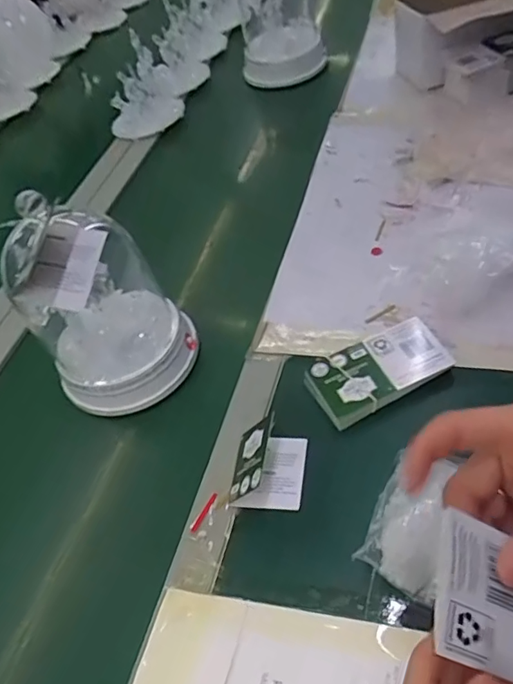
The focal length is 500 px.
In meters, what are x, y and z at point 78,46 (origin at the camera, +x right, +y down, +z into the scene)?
(-0.392, -0.648, 1.256)

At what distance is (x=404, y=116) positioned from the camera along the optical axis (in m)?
0.801

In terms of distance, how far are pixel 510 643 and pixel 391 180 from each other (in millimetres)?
617

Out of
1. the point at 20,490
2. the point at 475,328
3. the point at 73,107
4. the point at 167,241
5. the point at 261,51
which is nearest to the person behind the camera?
the point at 475,328

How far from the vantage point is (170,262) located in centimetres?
109.5

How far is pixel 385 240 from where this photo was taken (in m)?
0.622

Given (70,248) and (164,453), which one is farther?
(164,453)

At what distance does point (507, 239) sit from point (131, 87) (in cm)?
64.8

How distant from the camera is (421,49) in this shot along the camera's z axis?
78.1cm

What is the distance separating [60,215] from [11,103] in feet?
2.652

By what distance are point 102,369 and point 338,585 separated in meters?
0.316

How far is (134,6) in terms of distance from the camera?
55.85 inches

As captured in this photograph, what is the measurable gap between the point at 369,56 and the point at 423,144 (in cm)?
31.5

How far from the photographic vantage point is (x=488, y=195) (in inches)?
25.02

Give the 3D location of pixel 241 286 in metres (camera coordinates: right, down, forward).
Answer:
(-0.032, -0.117, 1.175)

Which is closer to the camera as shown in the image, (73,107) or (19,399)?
(19,399)

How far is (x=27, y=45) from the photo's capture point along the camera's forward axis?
116.1 centimetres

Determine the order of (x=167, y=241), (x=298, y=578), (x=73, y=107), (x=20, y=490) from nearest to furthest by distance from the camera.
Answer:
(x=298, y=578) → (x=20, y=490) → (x=167, y=241) → (x=73, y=107)

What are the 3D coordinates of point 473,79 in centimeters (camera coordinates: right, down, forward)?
(31.8, -37.6, 76.7)

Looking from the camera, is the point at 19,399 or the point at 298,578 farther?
the point at 19,399

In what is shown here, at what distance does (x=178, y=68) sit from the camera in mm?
1001

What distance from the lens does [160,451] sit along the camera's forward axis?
613mm

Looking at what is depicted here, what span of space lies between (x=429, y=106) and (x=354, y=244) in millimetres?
329
